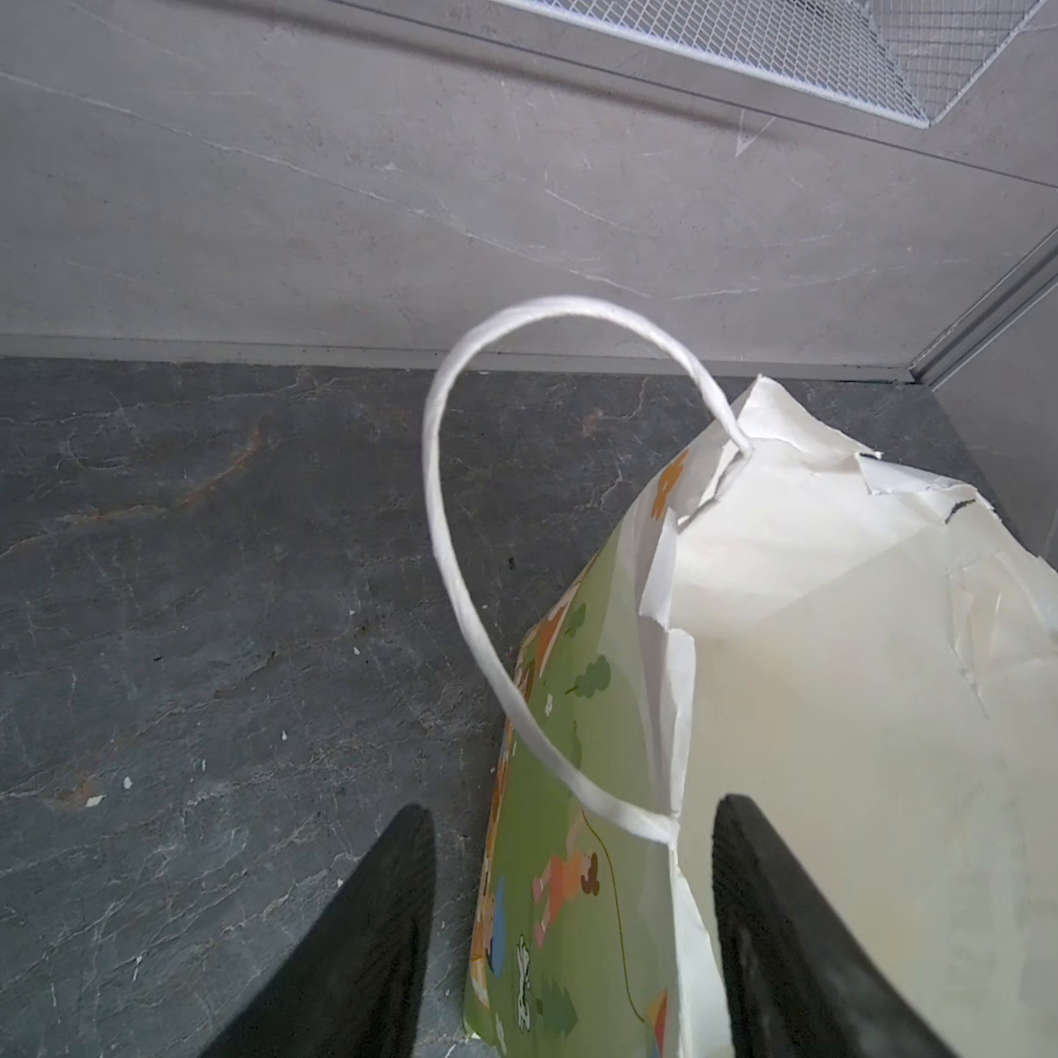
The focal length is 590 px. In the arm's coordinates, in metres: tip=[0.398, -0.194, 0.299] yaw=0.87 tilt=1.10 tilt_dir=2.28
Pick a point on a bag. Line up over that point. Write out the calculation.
Bag: pixel (1027, 875)
Spot straight below the gripper: (406, 915)
Gap right in the image ~ 0.195 m
Gap up in the image ~ 0.005 m
Image right, in the arm's axes = (cos(yaw), sin(yaw)) = (cos(0.87), sin(0.87)) = (0.645, 0.764)
Image up, in the arm's axes = (-sin(yaw), cos(yaw)) = (-0.764, 0.645)
Move = gap right * image right + gap up * image up = 0.195 * (0.645, 0.764) + 0.005 * (-0.764, 0.645) = (0.122, 0.152) m
Goal = tip + move = (0.398, -0.194) + (0.122, 0.152) = (0.520, -0.042) m
Distance to move = sqrt(0.122**2 + 0.152**2) = 0.195 m
Already lined up (within 0.02 m)? 0.195 >= 0.02, so no
